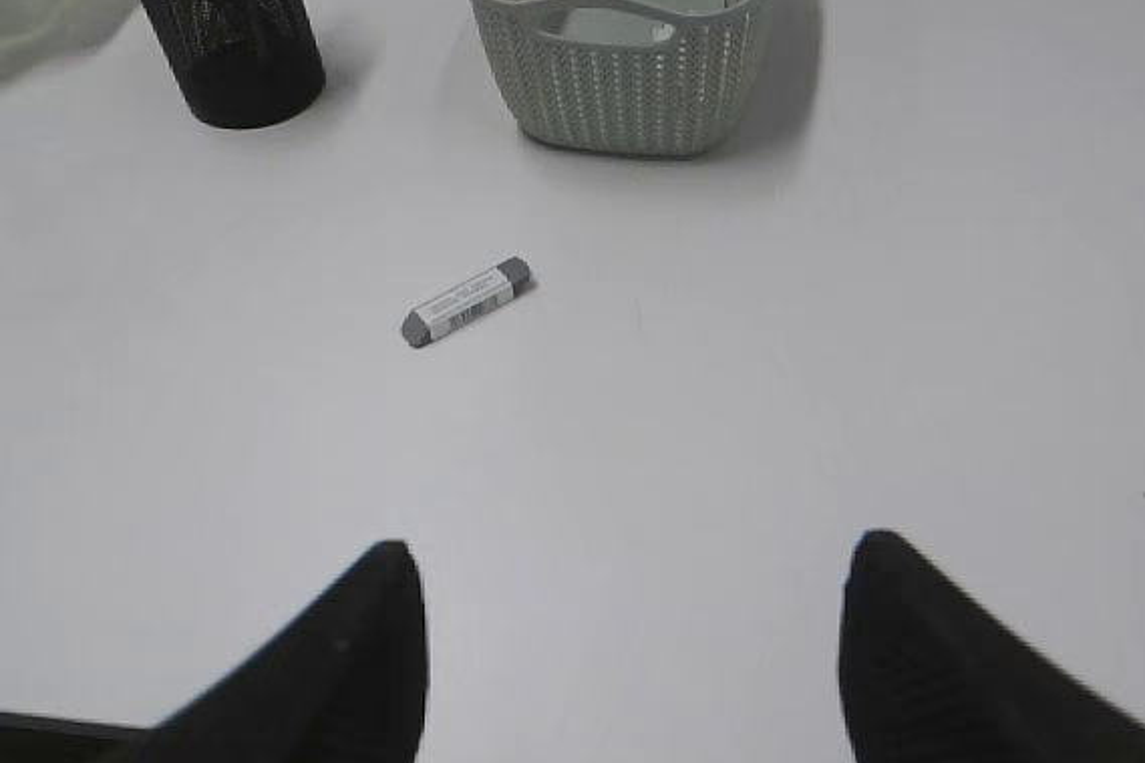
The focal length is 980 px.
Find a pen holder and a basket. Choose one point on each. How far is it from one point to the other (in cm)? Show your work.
Pen holder: at (230, 21), depth ≈ 50.1 cm
Basket: at (614, 55), depth ≈ 46.2 cm
Offset in the image plane ≈ 19.7 cm
Depth offset = 50.1 - 46.2 = 3.9 cm
Total distance = sqrt(offset in the image plane^2 + depth offset^2) = sqrt(19.7^2 + 3.9^2) = 20.1 cm
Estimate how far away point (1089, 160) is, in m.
0.505
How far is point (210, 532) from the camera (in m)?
0.383
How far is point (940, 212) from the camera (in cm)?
48.5
